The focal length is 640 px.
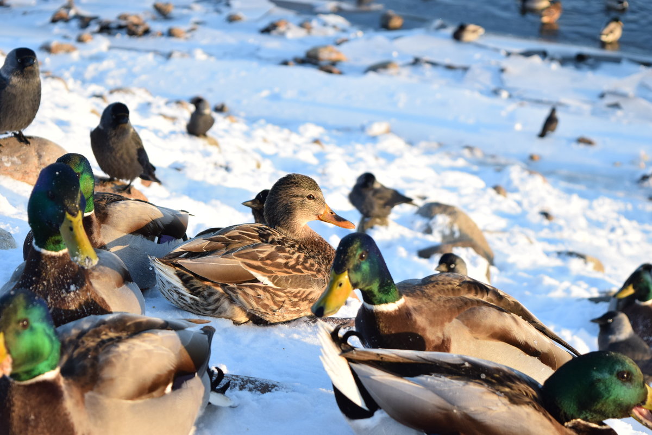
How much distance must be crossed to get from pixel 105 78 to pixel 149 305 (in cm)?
891

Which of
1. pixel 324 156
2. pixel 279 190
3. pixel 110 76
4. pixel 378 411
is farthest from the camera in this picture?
pixel 110 76

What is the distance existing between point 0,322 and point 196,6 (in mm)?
17580

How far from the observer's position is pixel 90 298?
8.42ft

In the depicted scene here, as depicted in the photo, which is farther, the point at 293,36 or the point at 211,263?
the point at 293,36

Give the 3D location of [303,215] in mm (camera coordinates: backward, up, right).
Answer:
(-4027, 12, -141)

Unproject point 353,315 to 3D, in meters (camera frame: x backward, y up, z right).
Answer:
(-3.96, -0.60, 0.17)

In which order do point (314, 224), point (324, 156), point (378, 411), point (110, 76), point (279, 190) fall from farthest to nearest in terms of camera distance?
point (110, 76)
point (324, 156)
point (314, 224)
point (279, 190)
point (378, 411)

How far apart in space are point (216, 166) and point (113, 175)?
6.67ft

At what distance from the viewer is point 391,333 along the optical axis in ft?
9.02

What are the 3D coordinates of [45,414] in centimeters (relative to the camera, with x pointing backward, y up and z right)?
(-183, -56, -80)

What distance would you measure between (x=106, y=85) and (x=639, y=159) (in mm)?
8898

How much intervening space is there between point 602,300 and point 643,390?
4498 mm

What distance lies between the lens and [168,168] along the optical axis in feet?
22.7

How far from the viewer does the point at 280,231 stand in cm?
403

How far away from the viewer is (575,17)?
741 inches

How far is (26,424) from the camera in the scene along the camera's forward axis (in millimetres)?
1830

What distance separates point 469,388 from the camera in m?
2.00

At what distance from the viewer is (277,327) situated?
11.6 feet

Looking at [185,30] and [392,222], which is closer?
[392,222]

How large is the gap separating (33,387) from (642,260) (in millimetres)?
7395

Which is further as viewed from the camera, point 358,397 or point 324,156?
point 324,156

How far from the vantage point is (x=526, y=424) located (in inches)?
77.4
